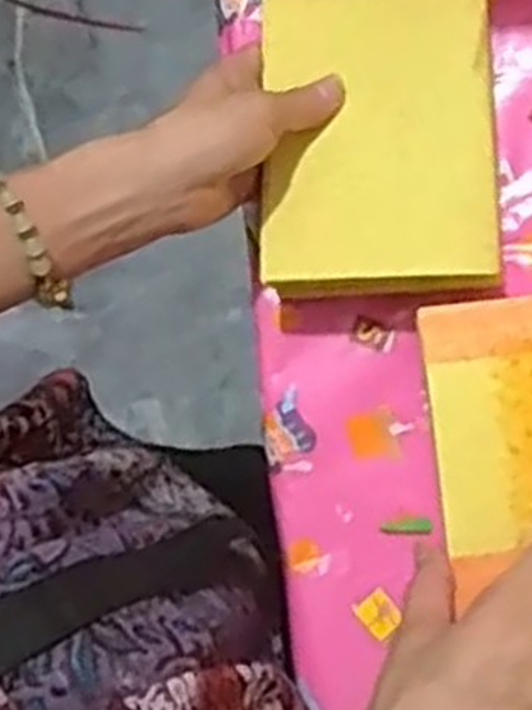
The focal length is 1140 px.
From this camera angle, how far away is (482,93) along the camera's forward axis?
0.552m

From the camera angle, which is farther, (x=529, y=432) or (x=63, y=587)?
(x=529, y=432)

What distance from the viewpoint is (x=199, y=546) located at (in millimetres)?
550

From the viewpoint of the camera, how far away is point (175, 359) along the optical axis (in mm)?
1406

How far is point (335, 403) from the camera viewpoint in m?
0.611

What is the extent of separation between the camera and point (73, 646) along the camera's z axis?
0.437 meters

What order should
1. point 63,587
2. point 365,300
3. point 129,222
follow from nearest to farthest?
point 63,587 → point 129,222 → point 365,300

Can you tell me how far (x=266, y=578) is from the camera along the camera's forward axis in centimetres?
64.7

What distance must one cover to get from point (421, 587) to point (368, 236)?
170 millimetres

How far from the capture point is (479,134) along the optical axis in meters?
0.553

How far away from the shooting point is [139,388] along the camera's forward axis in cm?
140.0

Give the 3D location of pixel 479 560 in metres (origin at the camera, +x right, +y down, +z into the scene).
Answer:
(0.096, 0.091, 0.516)

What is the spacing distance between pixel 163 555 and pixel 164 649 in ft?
0.200

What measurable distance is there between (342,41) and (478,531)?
0.815 feet

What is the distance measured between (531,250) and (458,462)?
0.142 m

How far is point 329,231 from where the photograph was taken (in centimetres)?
56.3

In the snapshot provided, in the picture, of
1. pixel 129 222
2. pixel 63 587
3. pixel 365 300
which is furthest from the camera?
pixel 365 300

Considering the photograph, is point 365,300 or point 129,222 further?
point 365,300

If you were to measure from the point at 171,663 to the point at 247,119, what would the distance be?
237 mm

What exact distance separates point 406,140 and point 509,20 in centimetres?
10.6

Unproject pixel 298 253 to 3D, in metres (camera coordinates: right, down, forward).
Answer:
(0.016, -0.050, 0.562)

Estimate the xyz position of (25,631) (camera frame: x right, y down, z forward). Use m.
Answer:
(-0.084, 0.096, 0.431)

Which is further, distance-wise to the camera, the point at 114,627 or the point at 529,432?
the point at 529,432
